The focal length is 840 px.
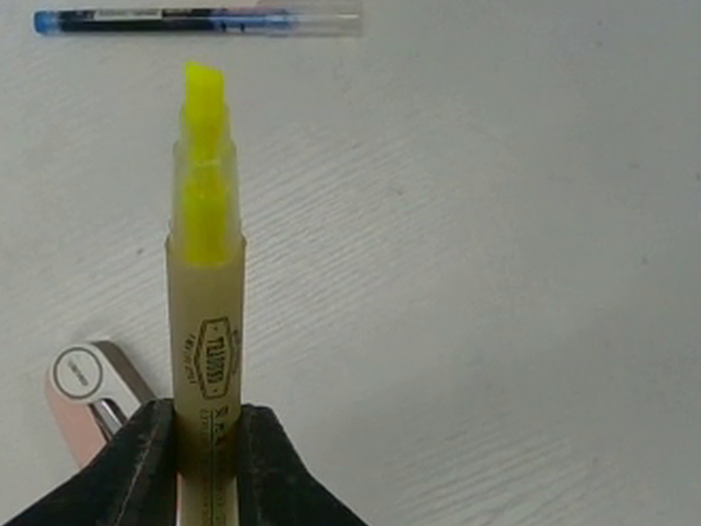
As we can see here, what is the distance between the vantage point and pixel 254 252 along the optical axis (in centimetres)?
35.3

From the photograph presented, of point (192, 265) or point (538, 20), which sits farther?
point (538, 20)

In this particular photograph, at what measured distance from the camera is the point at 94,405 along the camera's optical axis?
0.33 m

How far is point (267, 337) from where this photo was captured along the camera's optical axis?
0.35 metres

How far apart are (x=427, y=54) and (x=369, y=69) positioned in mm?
24

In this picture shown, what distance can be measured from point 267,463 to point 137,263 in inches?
10.17

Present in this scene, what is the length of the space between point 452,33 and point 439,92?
0.083ft

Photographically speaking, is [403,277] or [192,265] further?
[403,277]

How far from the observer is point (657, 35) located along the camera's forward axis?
360 mm

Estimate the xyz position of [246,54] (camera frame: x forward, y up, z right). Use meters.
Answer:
(0.360, 0.089, -0.045)

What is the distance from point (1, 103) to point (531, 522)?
11.40 inches

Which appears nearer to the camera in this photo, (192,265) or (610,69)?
(192,265)

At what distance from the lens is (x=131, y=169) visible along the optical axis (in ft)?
1.17

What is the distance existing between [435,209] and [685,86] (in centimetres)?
11.0

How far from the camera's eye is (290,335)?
35.0cm

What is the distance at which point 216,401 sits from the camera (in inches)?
4.92

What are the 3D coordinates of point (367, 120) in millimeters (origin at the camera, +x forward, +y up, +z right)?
(358, 59, 6)

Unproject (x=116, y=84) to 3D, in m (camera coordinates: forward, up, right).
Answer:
(0.359, 0.078, -0.102)

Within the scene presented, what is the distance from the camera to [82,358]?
1.064 ft

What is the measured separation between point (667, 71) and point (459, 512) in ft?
0.65

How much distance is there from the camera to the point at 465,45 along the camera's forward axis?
360 millimetres
